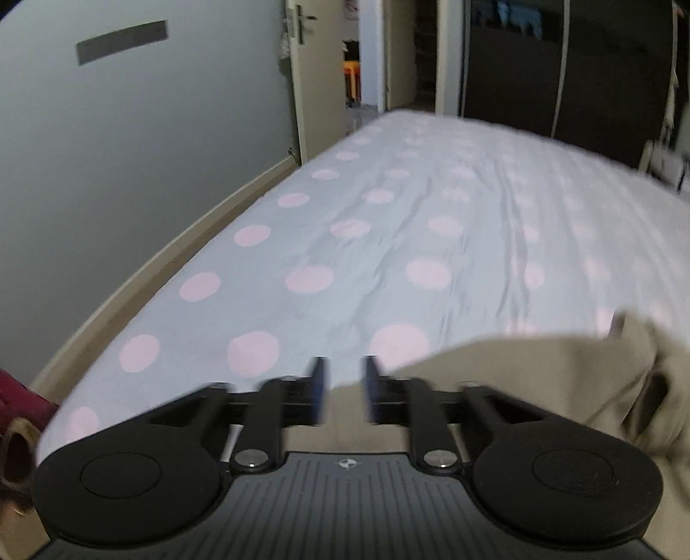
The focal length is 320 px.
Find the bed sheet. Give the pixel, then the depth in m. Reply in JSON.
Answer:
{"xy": [388, 241], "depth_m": 0.550}

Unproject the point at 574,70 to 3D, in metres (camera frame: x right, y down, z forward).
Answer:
(1.535, -1.457, 1.349)

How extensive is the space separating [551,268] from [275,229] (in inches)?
20.44

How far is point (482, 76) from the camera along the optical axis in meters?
1.725

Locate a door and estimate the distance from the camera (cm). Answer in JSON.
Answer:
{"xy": [308, 77], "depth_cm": 165.7}

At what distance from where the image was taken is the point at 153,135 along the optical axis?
104.7 centimetres

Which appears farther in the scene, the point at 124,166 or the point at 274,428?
the point at 124,166

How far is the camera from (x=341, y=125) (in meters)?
2.247

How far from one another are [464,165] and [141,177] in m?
1.211

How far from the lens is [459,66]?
1717mm

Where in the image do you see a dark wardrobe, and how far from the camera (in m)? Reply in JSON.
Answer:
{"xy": [560, 64], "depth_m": 1.379}

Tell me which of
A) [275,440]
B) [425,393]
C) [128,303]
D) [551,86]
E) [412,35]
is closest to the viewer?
[275,440]

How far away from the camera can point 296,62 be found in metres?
1.482

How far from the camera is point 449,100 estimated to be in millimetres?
1912

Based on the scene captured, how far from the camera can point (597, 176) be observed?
2.868ft

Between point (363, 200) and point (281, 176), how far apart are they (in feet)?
4.415

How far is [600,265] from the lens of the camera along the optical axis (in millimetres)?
506

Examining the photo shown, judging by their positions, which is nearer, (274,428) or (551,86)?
(274,428)

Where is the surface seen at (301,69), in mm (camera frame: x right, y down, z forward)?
(-258, -1268, 1541)

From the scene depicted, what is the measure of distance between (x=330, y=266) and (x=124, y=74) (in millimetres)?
1171
